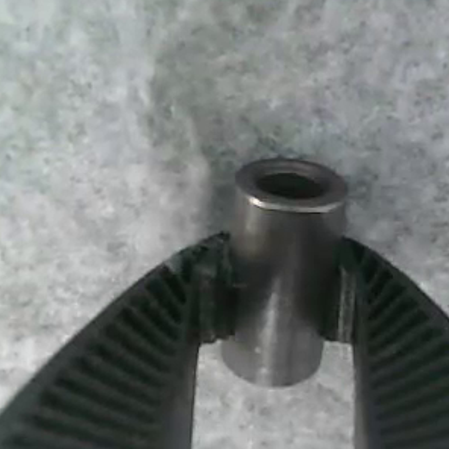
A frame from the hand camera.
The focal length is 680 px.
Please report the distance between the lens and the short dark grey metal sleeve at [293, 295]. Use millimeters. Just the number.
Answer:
112
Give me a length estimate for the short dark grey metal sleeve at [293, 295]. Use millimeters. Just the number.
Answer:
39
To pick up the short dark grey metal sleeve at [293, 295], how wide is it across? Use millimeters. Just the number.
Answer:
17
